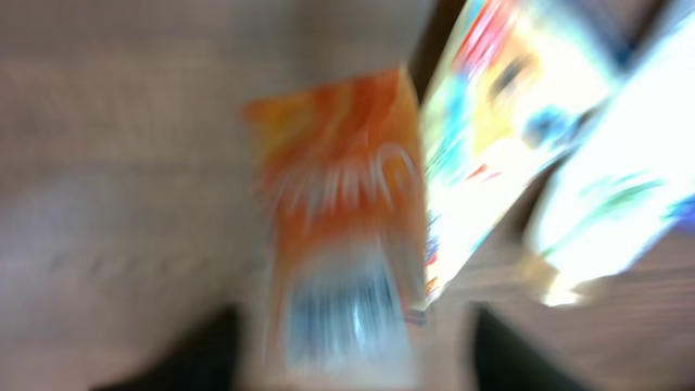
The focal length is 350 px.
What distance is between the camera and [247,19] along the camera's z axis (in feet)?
0.631

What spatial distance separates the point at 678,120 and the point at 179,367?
24.7cm

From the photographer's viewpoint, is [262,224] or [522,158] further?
[262,224]

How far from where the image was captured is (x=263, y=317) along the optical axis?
32.8cm

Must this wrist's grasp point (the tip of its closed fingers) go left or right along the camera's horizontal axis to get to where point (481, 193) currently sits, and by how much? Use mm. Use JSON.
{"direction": "right", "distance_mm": 77}

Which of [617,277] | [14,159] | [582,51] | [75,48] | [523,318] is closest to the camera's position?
[582,51]

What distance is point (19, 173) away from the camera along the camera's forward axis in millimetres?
257

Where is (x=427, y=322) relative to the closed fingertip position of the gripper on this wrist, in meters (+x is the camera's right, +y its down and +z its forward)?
(0.071, 0.079, 0.220)

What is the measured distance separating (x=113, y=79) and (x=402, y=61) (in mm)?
176

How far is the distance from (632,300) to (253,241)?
31.1 centimetres

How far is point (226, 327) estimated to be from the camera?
0.080 meters

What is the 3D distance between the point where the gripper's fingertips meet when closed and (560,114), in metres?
0.158

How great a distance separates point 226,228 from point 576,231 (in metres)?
0.244

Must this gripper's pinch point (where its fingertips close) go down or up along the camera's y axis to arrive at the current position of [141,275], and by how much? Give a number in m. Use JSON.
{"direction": "down", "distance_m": 0.036}

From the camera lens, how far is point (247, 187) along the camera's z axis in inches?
9.89

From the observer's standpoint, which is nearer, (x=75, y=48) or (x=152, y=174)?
(x=75, y=48)

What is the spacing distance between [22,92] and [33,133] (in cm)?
2.8

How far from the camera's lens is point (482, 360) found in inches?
2.91

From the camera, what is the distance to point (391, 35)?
0.631 ft

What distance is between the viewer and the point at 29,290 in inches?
12.93

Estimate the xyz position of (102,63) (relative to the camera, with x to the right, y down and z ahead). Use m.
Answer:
(-0.149, -0.080, 0.210)

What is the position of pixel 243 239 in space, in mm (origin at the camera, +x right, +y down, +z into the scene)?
(-83, 34, 278)

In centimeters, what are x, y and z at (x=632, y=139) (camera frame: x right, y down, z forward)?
(15.3, -3.1, 18.9)

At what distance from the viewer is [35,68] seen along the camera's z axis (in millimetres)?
214

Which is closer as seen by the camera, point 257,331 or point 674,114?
point 674,114

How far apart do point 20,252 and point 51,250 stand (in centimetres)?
3.0

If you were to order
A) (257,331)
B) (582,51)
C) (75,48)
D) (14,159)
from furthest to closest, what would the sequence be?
(257,331), (14,159), (75,48), (582,51)
